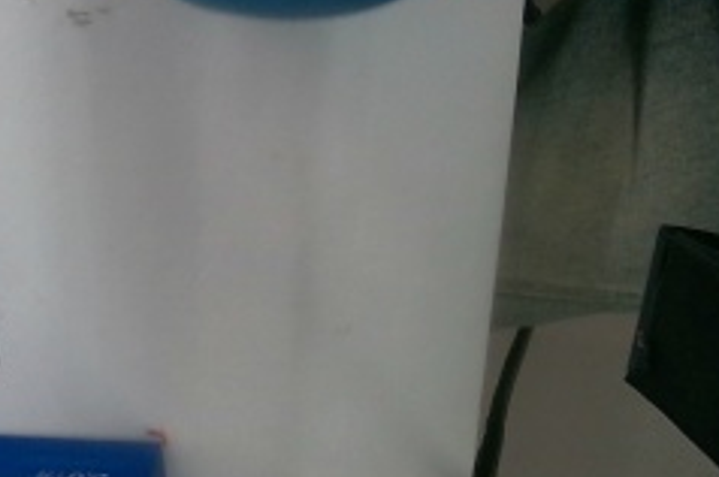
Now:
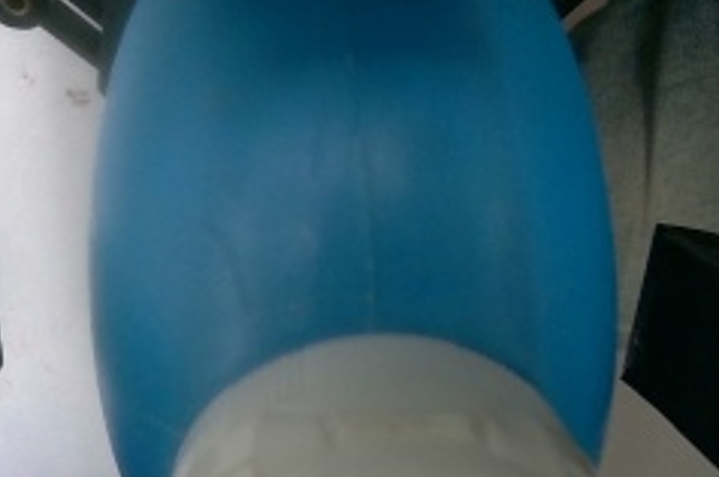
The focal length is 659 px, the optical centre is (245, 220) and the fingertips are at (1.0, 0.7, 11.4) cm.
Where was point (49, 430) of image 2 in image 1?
[38, 363]
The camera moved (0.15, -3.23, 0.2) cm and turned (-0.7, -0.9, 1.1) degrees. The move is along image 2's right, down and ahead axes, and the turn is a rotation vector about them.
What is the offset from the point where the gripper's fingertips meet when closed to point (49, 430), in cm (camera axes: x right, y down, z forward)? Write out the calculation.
In image 1: (38, 363)
Lens distortion: small
With the camera's turn undone = (38, 363) rotated by (0.7, 0.9, -1.1) degrees = (53, 358)
Disparity in y = 358 - 430 = -72 px
Pixels from centre = 358 - 220 = 138 px
Depth = (focal length * move down - pixels from centre * move ahead) / disparity = (659 * (-3.23) - 138 * 0.2) / (-72) = (-2128.57 - 27.6) / (-72) = -2156.17 / (-72) = 29.9 cm
Right of the camera = (x - centre x) * depth / focal length = (49 - 245) * 29.9 / 659 = -8.9 cm
Down from the camera = (y - centre y) * depth / focal length = (430 - 220) * 29.9 / 659 = 9.5 cm
Offset = (right, down, depth) - fingertips = (-8.9, 9.5, 29.9) - (1.0, 0.7, 11.4) = (-9.9, 8.8, 18.5) cm
Would closing now pinch that exact spot? no
